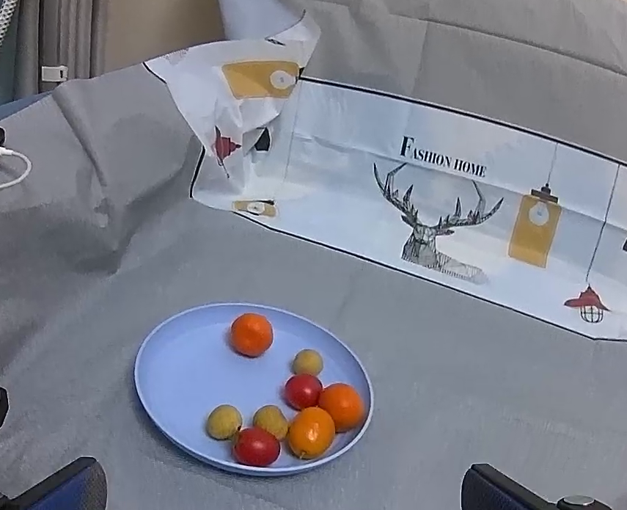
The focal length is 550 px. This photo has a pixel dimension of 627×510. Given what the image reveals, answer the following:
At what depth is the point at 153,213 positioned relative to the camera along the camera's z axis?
61.4cm

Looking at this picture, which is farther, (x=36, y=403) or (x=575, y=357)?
(x=575, y=357)

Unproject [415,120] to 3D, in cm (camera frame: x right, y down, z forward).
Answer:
(14.4, -19.2, 75.6)

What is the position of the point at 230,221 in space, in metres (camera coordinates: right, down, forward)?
(-0.105, -0.044, 0.699)

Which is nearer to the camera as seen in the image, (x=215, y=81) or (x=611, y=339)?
(x=611, y=339)

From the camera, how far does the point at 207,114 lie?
689 mm

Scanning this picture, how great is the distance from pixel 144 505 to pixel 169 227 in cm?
38.1

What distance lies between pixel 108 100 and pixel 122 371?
28.6cm

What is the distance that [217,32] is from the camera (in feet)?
3.295

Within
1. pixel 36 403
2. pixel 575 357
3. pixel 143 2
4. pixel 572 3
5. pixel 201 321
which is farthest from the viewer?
pixel 143 2

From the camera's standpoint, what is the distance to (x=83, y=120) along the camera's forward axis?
494 mm

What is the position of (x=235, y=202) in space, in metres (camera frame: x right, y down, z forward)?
(-0.106, -0.072, 0.745)

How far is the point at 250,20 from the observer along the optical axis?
761 millimetres

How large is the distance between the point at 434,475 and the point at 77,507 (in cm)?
35.0

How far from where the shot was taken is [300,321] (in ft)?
1.657

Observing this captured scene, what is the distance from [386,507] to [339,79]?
1.953 feet

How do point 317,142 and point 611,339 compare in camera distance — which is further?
point 317,142

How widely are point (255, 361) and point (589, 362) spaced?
1.270 feet

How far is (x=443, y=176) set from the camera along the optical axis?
2.507 feet

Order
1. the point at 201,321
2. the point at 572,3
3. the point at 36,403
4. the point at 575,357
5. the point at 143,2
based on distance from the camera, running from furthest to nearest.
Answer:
the point at 143,2
the point at 572,3
the point at 575,357
the point at 201,321
the point at 36,403

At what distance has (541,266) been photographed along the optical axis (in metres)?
0.736

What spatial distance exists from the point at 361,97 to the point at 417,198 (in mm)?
165

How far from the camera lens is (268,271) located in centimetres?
61.7
